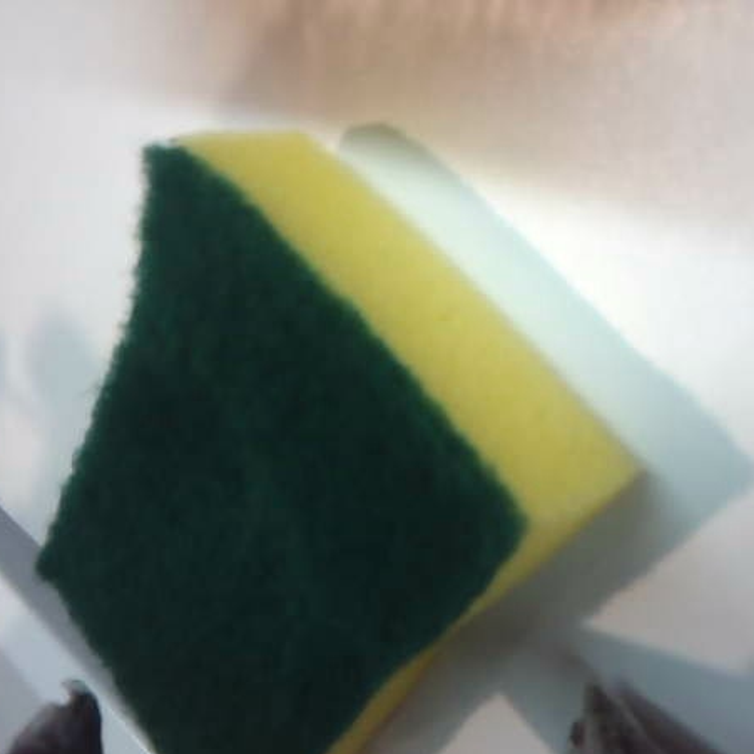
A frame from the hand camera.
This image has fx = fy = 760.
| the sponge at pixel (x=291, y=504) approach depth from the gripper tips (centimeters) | 2 |
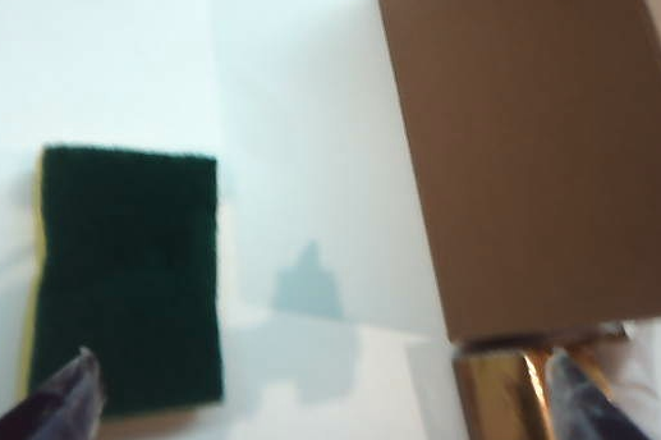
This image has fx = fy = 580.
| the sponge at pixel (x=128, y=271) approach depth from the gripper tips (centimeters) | 11 |
